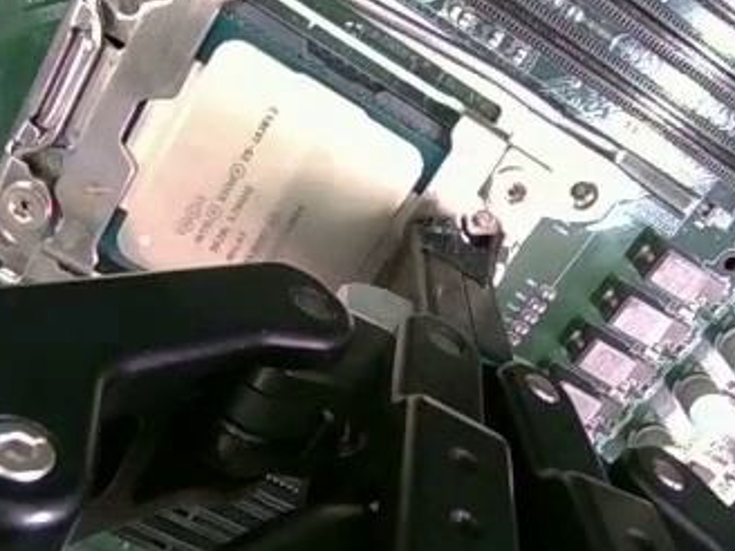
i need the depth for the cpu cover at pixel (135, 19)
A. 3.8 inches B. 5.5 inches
B
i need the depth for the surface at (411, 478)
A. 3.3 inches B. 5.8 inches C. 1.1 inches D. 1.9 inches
A
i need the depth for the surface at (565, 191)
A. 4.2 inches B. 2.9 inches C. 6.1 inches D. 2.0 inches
C
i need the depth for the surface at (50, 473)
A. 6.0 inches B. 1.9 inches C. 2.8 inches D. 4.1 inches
C
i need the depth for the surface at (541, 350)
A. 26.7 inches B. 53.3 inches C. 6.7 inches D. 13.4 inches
C
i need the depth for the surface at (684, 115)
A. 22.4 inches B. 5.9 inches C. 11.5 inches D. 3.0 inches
B
